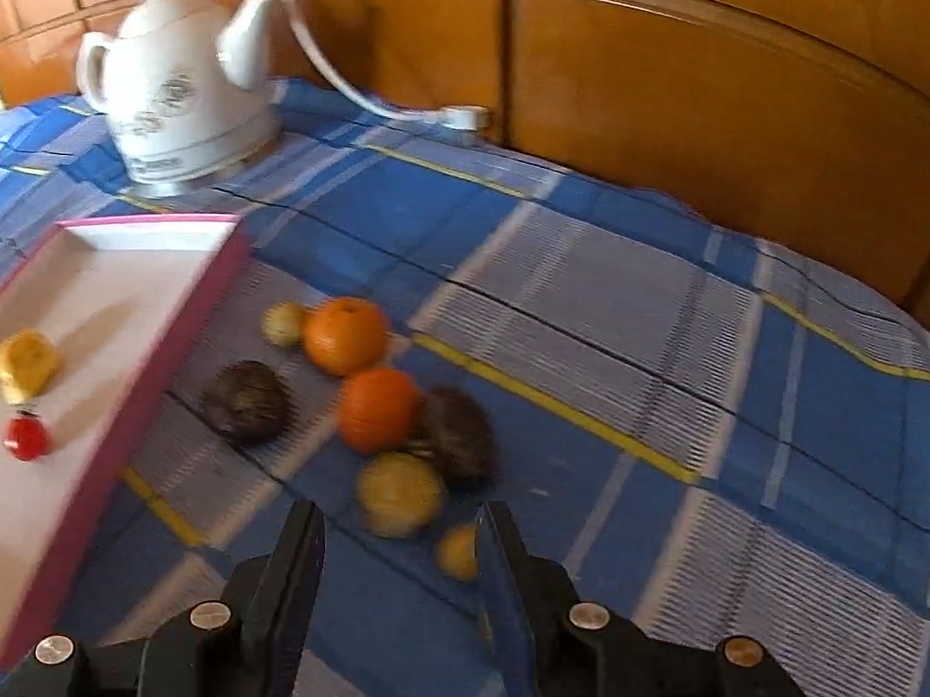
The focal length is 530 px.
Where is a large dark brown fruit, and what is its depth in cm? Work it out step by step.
Location: (244, 399)
Edge pixels: (219, 433), (276, 375)
Apparent size = sqrt((276 - 219)^2 + (433 - 375)^2) = 81 px
Actual size: about 3.9 cm
Distance = focal length * actual size / apparent size = 530 * 3.9 / 81 = 25.5 cm
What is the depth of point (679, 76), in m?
0.303
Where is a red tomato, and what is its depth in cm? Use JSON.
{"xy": [23, 438], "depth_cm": 23.2}
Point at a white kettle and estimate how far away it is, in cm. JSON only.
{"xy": [177, 84], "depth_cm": 34.6}
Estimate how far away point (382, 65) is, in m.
0.450
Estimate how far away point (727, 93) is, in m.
0.288
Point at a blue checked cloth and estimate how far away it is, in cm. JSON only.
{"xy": [733, 438], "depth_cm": 23.1}
